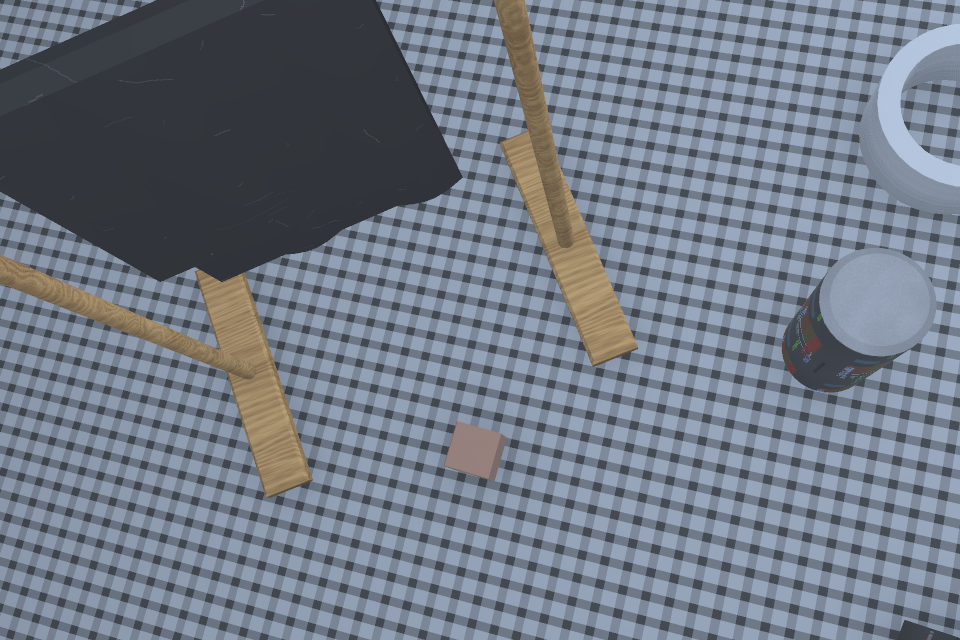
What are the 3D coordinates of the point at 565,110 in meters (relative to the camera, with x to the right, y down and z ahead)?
(0.057, -0.139, 0.650)

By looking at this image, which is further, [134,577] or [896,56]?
[134,577]

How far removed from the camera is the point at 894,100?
568mm

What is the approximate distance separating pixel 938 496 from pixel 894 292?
169 millimetres

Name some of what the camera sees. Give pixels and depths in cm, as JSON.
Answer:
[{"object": "cube", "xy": [475, 451], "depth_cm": 58.3}]

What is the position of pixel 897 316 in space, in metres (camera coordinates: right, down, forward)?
(0.196, -0.002, 0.459)

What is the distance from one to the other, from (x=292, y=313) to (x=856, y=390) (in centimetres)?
35.8

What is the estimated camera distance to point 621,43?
25.72 inches

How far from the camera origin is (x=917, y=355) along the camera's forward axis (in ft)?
1.911

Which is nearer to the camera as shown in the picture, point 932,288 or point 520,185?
point 932,288

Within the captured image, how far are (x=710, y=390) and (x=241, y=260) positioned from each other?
29.0 centimetres

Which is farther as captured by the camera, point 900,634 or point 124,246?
point 900,634

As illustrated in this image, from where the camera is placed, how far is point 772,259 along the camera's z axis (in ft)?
1.994

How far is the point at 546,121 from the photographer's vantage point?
43.2 centimetres

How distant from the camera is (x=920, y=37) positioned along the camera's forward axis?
1.882 feet

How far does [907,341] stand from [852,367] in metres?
0.043

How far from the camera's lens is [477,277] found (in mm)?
635

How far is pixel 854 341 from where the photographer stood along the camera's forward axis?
0.461 meters
